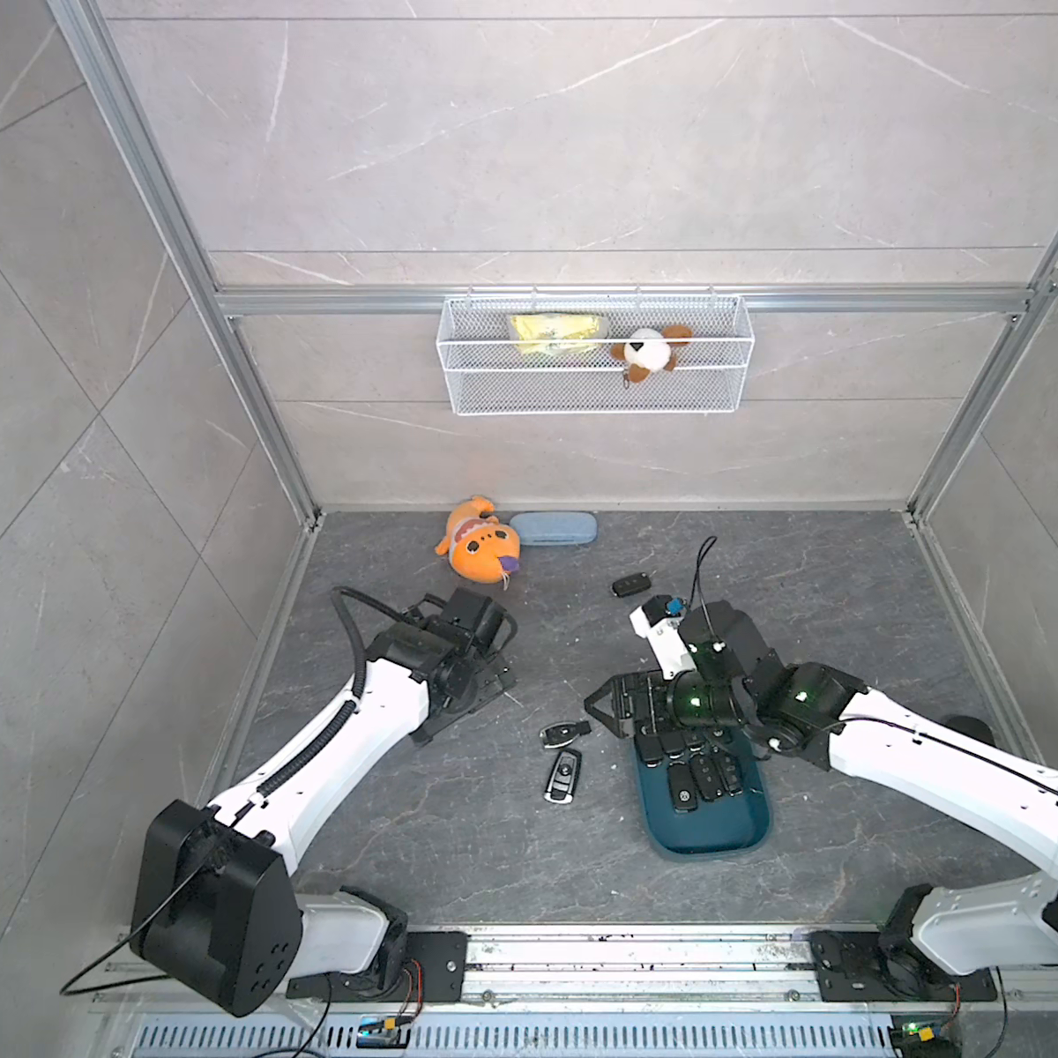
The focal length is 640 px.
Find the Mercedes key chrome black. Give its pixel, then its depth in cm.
(560, 733), 92.8 cm
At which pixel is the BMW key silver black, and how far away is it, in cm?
(564, 771), 88.6 cm
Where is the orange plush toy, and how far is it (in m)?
(482, 547), 1.062 m
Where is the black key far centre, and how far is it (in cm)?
(637, 583), 110.5 cm
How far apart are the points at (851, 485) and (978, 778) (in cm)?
86.2
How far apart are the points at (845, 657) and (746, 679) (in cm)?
52.3
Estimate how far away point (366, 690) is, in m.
0.54
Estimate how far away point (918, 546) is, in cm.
120.7
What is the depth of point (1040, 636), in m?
0.97
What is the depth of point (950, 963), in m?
0.61
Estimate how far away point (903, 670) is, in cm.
101.2
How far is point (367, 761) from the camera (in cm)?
51.7
